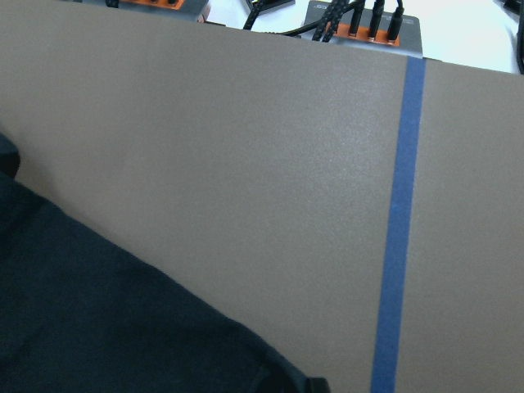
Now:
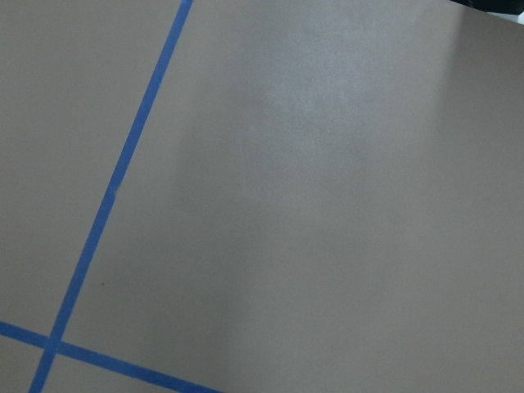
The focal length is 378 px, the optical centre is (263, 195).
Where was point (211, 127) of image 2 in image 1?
out of view
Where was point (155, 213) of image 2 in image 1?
out of view
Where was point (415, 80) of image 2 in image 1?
out of view
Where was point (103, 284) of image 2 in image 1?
out of view
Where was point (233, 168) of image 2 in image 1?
out of view
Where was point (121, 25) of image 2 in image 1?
[281, 272]
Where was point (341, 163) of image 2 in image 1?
out of view
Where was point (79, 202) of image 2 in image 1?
out of view
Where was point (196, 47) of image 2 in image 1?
[438, 296]
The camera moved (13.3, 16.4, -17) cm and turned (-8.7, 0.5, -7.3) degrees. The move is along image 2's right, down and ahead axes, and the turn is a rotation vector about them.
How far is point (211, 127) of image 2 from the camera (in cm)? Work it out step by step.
In image 1: out of view, so can't triangulate
Depth by eye ≈ 33.5 cm
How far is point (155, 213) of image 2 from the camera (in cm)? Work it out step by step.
In image 1: out of view, so can't triangulate
Depth by eye ≈ 32.1 cm
